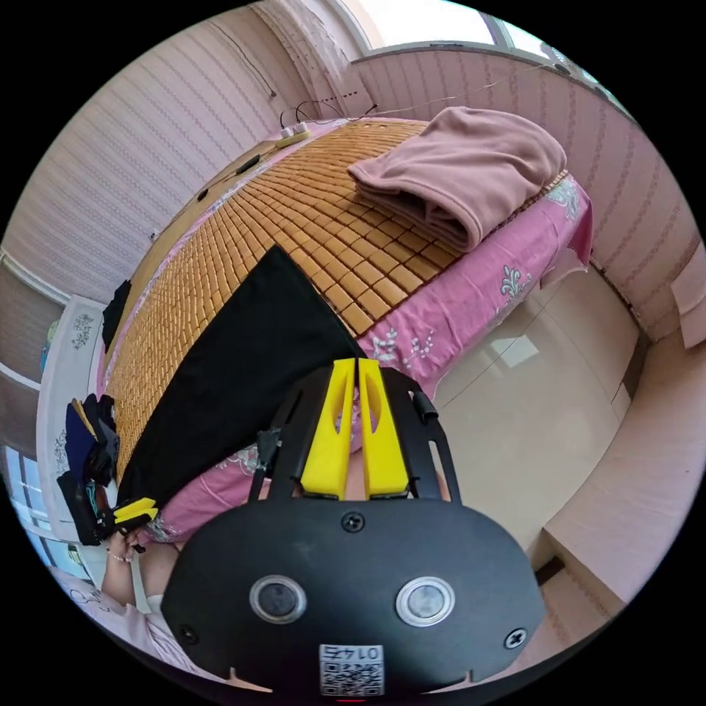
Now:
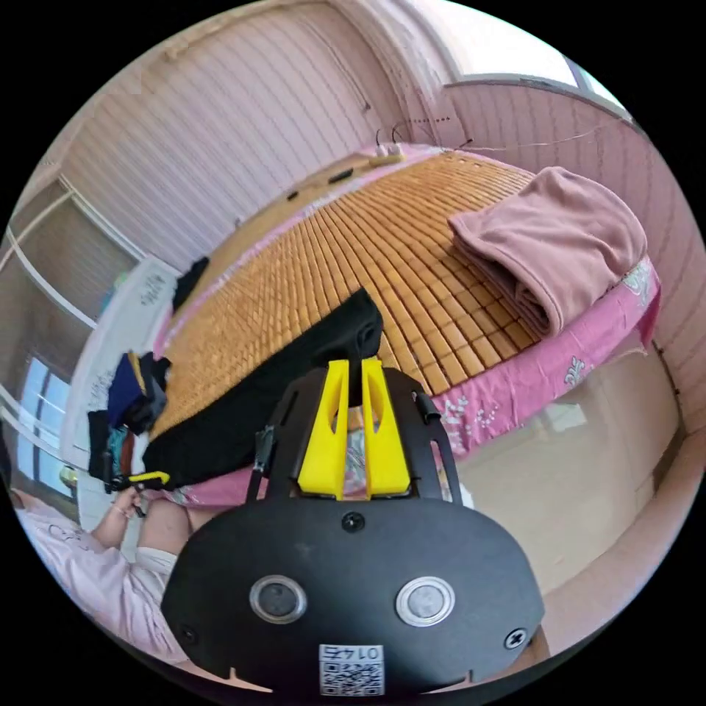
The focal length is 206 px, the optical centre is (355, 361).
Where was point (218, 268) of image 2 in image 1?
[138, 287]
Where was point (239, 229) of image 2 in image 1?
[154, 243]
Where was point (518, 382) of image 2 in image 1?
[448, 300]
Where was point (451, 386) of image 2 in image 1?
[375, 321]
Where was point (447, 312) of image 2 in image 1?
[358, 253]
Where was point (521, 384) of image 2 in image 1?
[453, 301]
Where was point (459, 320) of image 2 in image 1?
[371, 256]
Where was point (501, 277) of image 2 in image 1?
[409, 206]
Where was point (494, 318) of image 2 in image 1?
[408, 246]
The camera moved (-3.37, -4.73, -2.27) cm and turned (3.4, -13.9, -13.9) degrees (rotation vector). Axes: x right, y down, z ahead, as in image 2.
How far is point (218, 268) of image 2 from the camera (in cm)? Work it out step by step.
In image 1: (138, 287)
Lens distortion: too large to triangulate
Estimated depth ≈ 108.4 cm
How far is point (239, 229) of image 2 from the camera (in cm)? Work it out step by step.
In image 1: (154, 243)
Lens distortion: too large to triangulate
Estimated depth ≈ 136.7 cm
